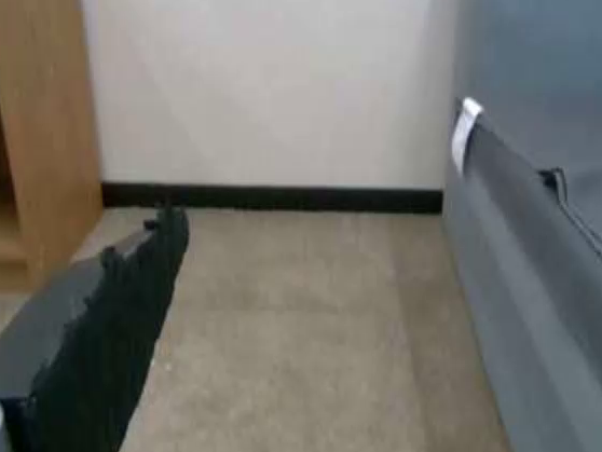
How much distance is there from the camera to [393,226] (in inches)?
49.04

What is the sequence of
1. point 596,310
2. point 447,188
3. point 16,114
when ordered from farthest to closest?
1. point 447,188
2. point 16,114
3. point 596,310

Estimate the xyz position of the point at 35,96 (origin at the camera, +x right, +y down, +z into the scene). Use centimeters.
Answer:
(-48.6, -18.0, 103.2)

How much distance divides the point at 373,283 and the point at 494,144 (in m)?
0.39

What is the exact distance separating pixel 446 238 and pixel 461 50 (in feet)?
1.05

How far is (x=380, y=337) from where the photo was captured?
3.044 ft

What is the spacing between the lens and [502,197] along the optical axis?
0.70m

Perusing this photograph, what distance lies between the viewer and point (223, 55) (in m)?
1.23

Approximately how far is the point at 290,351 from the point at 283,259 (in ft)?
0.83

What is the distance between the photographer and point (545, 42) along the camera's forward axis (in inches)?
39.32

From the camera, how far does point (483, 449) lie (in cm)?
72.8

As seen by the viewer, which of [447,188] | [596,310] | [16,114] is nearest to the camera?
[596,310]

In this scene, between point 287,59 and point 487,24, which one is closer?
point 487,24

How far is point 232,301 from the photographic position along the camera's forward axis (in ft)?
3.35

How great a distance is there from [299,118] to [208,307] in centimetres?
42.8

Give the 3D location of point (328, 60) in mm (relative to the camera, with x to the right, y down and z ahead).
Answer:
(68, -285, 1212)

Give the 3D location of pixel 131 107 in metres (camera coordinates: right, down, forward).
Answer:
(-0.388, -0.207, 1.273)

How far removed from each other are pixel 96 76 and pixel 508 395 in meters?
1.03

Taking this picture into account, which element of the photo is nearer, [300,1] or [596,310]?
[596,310]

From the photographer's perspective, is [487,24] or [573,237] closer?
[573,237]

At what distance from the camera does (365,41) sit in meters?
1.19

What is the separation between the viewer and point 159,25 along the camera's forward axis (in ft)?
4.00

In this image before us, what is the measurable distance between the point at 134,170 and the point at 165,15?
0.948 feet
